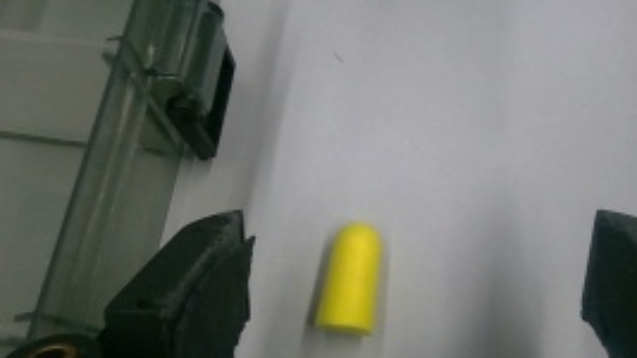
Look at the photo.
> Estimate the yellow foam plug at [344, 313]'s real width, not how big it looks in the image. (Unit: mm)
11 millimeters wide.
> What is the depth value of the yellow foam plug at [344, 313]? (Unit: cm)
It's roughly 10.8 centimeters from the lens.
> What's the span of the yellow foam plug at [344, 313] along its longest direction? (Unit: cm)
2.4 centimeters or so.
